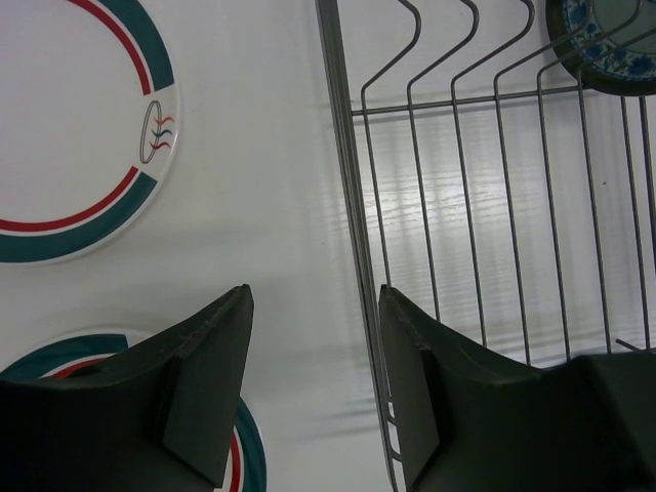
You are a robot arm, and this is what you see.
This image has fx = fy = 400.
Hooking the dish rack at (525, 246) and towing it rightward across the picture would take it which way, toward the centre or away from the centre? Answer: Away from the centre.
Right or left: which direction should I push the small blue-patterned plate at (625, 72) to close its gap with the photo's centre line? Answer: Left.
Looking at a transparency of this image from the side where it reads correctly, is the dish rack at (525, 246) to the right or left? Answer: Right.
